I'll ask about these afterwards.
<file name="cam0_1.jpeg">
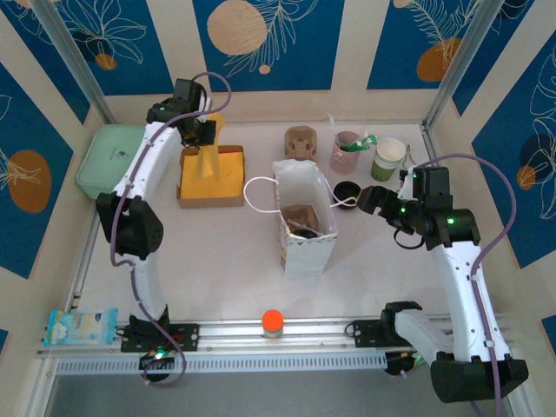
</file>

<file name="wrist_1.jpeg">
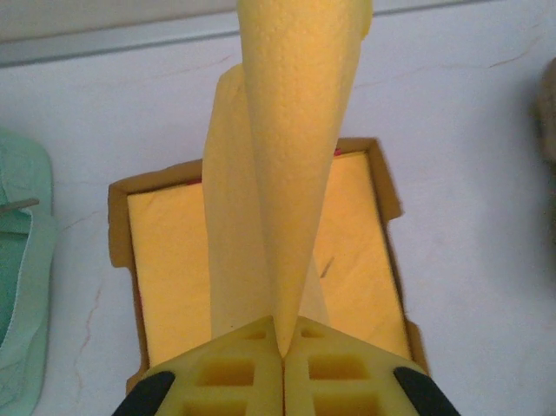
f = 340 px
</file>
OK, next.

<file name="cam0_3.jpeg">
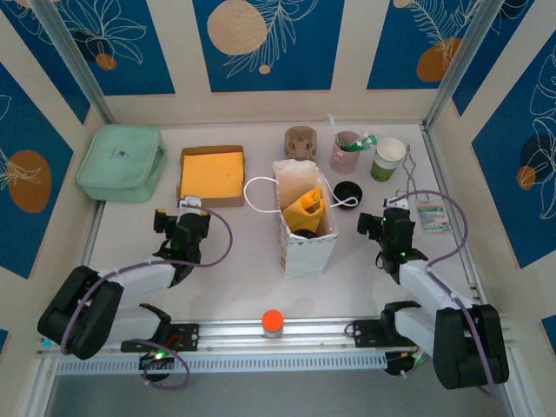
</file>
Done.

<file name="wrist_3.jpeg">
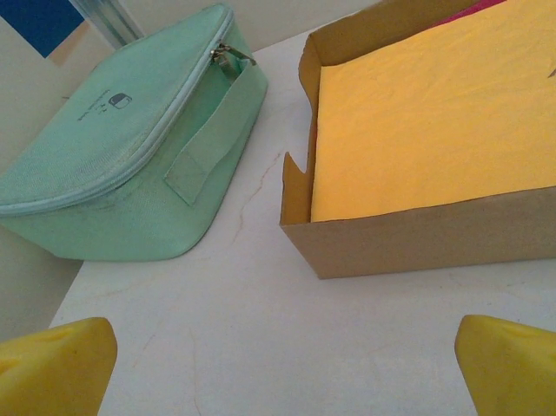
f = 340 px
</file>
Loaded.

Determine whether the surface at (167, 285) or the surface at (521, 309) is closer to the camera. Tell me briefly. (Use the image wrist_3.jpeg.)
I'd say the surface at (521, 309).
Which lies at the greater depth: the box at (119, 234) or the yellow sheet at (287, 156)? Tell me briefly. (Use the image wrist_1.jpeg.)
The box.
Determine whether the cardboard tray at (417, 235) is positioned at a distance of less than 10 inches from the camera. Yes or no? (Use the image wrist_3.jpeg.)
yes
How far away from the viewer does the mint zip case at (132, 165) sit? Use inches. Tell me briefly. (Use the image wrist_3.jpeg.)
I'd say 9 inches.
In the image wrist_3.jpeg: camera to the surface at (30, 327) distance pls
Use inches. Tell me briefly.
Close to 13 inches.
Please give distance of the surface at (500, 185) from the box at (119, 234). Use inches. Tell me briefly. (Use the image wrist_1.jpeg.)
Looks like 13 inches.
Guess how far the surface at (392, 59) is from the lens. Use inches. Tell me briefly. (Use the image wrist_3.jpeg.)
Roughly 11 inches from the viewpoint.
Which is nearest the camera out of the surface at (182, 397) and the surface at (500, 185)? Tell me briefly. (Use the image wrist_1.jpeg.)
It looks like the surface at (182, 397) is nearer.
